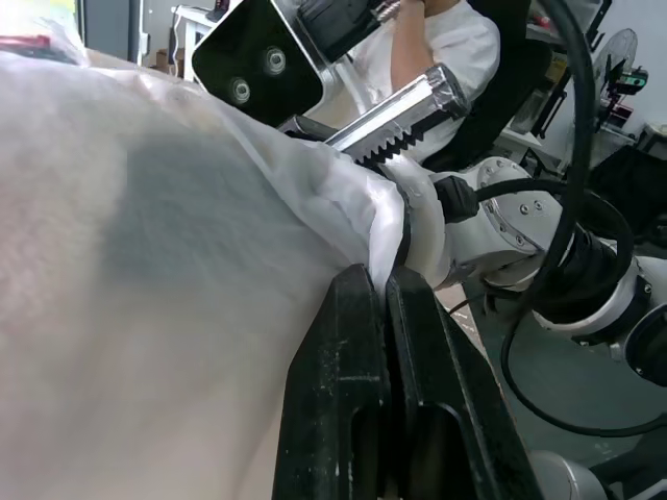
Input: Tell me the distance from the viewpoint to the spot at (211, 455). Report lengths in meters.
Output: Around 0.074 meters.
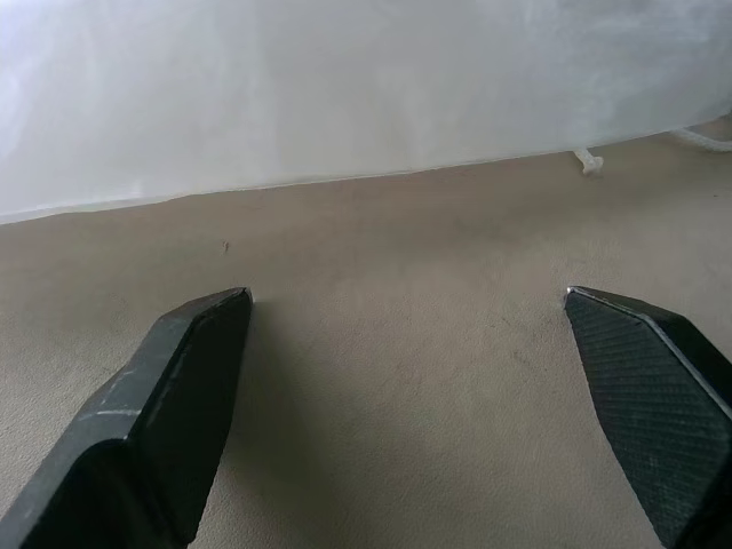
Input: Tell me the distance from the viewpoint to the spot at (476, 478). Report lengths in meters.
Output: Around 0.085 meters.
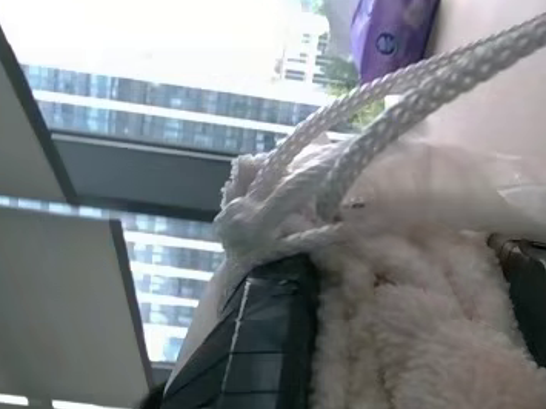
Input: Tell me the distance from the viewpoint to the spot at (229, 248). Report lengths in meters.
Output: Around 0.083 meters.
